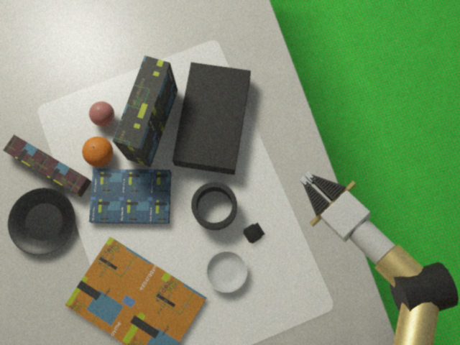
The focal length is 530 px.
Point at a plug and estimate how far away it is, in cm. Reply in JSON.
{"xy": [254, 233], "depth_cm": 113.8}
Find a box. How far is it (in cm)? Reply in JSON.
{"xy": [47, 165], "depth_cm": 114.5}
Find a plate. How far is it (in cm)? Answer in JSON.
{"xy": [41, 221], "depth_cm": 115.2}
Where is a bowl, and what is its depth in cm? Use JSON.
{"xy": [226, 271], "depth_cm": 112.3}
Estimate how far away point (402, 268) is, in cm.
76.4
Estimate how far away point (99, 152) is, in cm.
112.9
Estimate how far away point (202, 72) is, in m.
1.176
